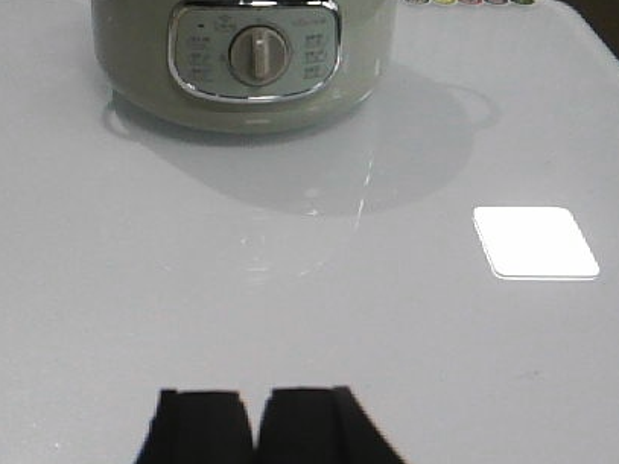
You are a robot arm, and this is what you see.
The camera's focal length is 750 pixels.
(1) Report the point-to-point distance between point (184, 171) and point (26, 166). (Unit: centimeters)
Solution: approximately 11.6 centimetres
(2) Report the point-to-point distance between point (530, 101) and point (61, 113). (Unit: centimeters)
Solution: approximately 39.4 centimetres
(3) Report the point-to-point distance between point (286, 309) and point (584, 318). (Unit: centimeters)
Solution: approximately 17.8 centimetres
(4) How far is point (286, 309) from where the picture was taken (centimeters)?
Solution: approximately 44.4 centimetres
